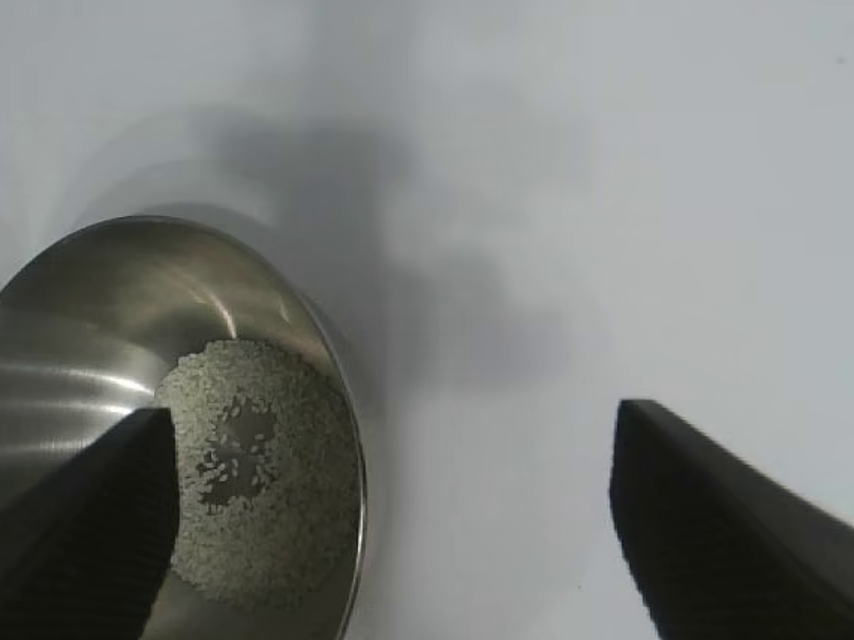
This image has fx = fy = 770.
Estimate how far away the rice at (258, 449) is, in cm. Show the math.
Actual span ~ 11.5 cm
Endpoints: (247, 341), (274, 605)
Apparent span = sqrt((274 - 247)**2 + (605 - 341)**2) = 265 px
Depth = focal length * actual span / apparent span = 770 * 11.5 / 265 = 33.4 cm
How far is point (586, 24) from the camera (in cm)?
34.3
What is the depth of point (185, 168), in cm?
40.4
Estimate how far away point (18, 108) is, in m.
0.453
